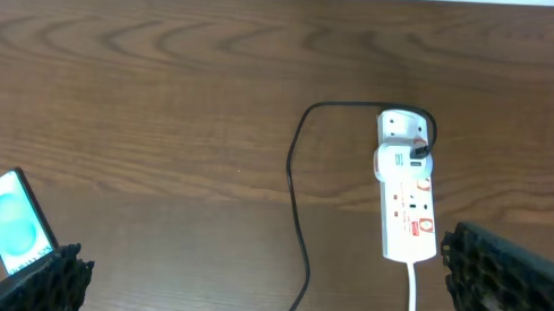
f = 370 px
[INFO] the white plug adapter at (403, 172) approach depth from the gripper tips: 333 mm.
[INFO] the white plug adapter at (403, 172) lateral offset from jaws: 193 mm right.
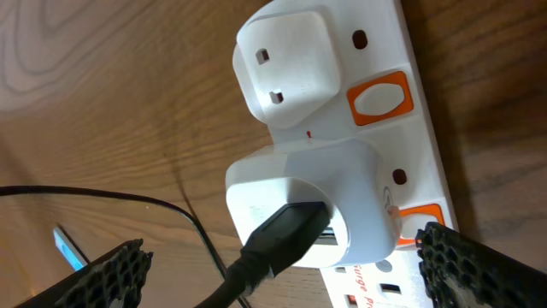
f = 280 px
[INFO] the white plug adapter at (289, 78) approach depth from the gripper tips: 46 mm.
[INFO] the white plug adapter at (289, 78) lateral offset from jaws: 7 mm right.
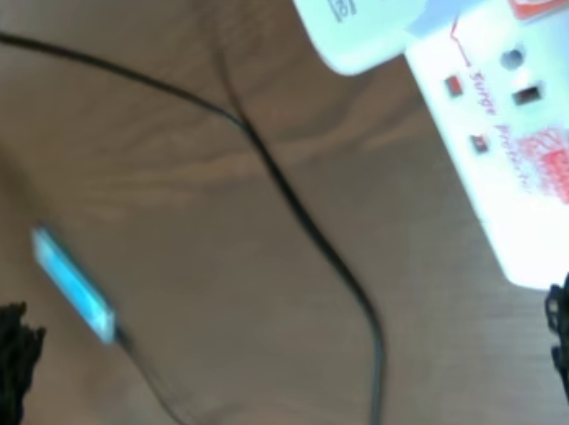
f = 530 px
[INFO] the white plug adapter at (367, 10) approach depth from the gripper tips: 89 mm.
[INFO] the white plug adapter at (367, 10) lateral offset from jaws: 29 mm right.
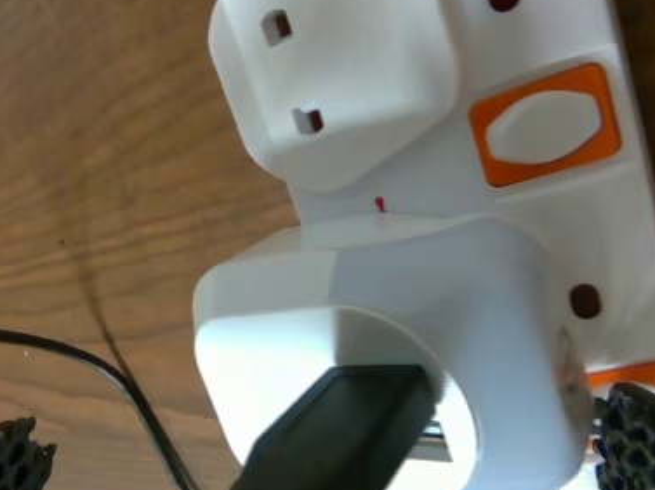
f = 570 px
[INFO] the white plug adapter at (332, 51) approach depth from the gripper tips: 36 mm.
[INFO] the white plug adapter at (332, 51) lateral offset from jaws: 7 mm right.
